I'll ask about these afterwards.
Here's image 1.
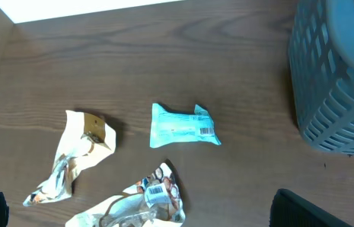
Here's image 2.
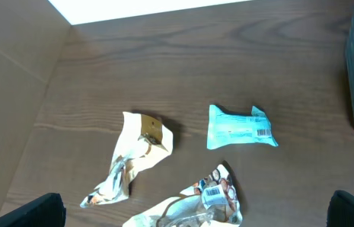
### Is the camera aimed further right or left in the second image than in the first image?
left

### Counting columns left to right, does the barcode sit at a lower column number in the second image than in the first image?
no

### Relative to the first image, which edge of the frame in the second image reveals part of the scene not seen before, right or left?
left

